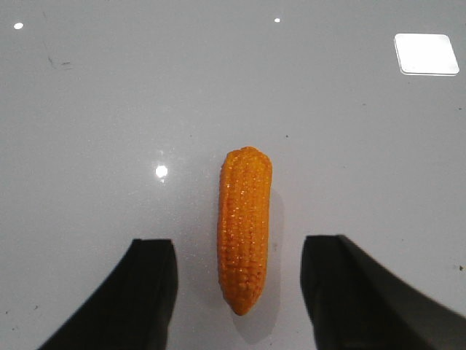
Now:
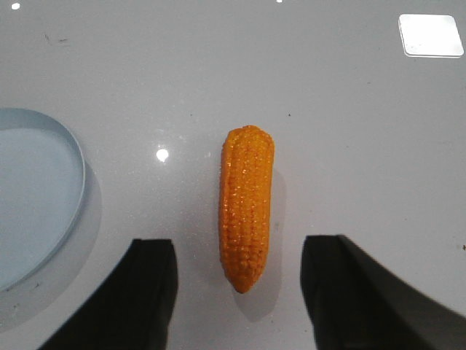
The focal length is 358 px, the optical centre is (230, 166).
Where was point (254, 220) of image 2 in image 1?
[252, 241]
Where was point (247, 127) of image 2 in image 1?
[246, 148]
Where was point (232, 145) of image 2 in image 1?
[231, 166]
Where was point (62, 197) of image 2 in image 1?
[62, 218]
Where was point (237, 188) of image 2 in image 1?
[235, 209]
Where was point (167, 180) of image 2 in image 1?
[167, 201]
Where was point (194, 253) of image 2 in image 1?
[192, 274]
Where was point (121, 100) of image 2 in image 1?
[122, 122]
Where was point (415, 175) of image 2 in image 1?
[411, 196]
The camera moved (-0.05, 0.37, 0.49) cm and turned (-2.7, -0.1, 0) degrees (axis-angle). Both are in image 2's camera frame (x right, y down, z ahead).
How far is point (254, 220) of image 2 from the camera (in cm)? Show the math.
Same point in image 1: (252, 241)
Lens distortion: small
With the camera's turn undone = (252, 241) rotated by (2.7, 0.1, 0) degrees = (252, 224)
Shift in y = 224 − 220 = 4 px, too small to triangulate
Depth ≈ 26.5 cm
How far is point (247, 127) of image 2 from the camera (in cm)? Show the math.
Same point in image 1: (246, 148)
Lens distortion: small
With the camera's turn undone = (246, 148) rotated by (2.7, 0.1, 0) degrees = (247, 131)
Shift in y = 131 − 127 = 4 px, too small to triangulate
Depth ≈ 30.9 cm
